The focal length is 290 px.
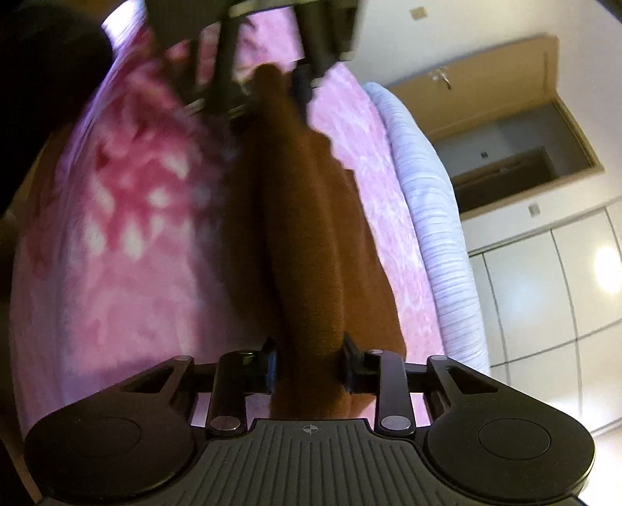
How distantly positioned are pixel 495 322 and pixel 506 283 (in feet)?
0.864

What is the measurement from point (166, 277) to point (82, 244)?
4.6 centimetres

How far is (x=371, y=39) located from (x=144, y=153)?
1.777m

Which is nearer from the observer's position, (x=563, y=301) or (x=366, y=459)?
(x=366, y=459)

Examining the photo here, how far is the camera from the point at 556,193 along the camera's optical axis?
1.399 meters

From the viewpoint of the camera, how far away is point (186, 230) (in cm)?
14.4

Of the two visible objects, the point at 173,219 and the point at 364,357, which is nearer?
the point at 364,357

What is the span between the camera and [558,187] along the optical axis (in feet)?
4.573

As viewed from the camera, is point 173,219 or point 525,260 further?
point 525,260

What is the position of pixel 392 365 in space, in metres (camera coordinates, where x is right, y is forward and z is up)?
(0.025, 0.087, -0.030)

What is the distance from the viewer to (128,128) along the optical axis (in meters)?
0.122

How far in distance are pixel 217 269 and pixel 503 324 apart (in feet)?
6.278

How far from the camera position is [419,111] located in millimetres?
1693

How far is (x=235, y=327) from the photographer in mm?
152

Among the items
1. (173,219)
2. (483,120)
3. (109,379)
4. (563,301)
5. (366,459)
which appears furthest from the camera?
(483,120)

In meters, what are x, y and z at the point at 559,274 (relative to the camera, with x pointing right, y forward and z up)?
(1.556, 1.367, -0.027)

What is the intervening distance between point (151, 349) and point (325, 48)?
7.19 inches

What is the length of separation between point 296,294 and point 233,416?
0.063 meters

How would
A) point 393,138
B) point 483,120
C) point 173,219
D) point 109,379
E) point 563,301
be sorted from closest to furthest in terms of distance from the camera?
point 109,379 → point 173,219 → point 393,138 → point 563,301 → point 483,120

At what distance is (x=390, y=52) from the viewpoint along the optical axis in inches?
54.22

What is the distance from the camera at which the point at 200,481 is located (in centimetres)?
3.8

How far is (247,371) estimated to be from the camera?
0.087m

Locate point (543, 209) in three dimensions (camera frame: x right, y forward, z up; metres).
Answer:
(1.507, 1.452, 0.404)
